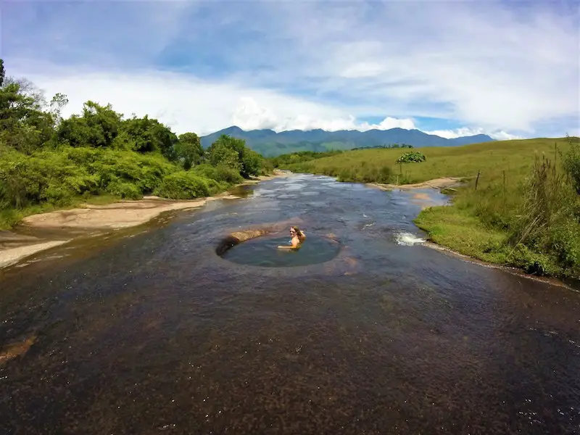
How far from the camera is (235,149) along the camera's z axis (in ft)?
219

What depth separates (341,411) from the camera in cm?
797

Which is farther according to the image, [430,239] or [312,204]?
[312,204]

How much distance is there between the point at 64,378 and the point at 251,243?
44.3 ft

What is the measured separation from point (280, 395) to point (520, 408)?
602cm

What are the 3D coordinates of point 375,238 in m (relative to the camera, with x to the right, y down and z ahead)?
(5.87, 1.42, 22.41)

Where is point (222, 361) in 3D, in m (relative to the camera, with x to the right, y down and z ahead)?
(-2.03, 4.30, 9.72)

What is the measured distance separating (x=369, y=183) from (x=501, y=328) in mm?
50561

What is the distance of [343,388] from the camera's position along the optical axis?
341 inches

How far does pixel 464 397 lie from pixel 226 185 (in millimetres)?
47018

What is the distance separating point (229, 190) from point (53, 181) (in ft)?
84.7

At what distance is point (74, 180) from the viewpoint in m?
29.0

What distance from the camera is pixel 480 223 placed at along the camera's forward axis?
74.6 ft

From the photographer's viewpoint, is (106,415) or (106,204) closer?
(106,415)

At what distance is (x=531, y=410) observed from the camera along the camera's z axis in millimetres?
8094

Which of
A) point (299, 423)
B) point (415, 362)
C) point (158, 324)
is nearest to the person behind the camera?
point (299, 423)

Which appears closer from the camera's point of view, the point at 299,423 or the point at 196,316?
the point at 299,423

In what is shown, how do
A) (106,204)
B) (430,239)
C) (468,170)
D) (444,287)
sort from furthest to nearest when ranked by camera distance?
(468,170), (106,204), (430,239), (444,287)

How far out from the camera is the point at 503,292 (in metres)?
14.1

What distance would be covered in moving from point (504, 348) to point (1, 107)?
2038 inches

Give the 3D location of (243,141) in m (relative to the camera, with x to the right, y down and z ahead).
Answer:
(-9.49, -15.62, 67.06)

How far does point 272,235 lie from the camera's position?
23.4 metres

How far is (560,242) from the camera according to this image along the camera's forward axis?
1548 cm
